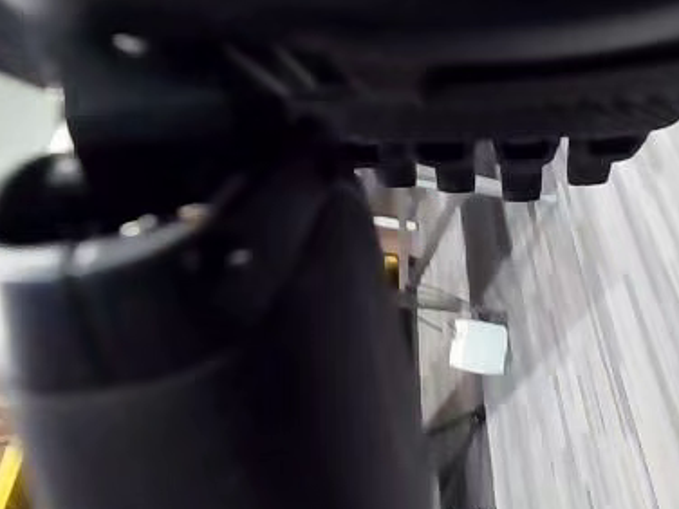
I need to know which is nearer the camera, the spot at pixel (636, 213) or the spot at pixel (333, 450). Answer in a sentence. The spot at pixel (333, 450) is the nearer one.
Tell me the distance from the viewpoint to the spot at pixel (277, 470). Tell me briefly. 2.4 inches or so.
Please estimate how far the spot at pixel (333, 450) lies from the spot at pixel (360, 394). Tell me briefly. Estimated: 0.3 inches.
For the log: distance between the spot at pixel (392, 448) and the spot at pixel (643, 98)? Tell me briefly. About 2.1 inches, straight-line.
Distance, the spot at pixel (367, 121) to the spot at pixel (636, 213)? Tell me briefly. Best guess: 43.9 inches.
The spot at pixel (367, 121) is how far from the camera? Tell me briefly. Around 2.5 inches.
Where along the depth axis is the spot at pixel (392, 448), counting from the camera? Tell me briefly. 2.9 inches, roughly.
